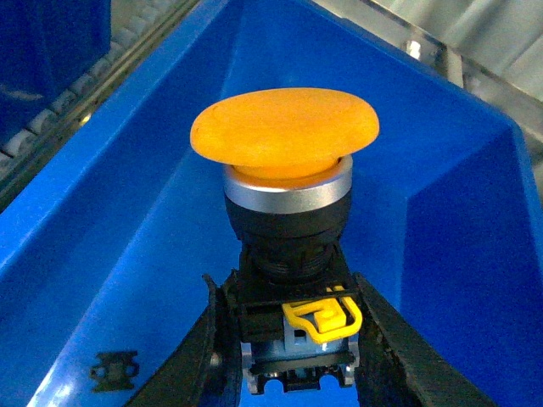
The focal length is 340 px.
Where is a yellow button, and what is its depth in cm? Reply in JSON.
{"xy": [287, 133], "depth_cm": 6.8}
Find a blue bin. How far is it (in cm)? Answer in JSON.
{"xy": [110, 279], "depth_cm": 30.1}
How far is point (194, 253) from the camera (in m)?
0.343
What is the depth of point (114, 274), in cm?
30.5
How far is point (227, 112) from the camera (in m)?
0.081
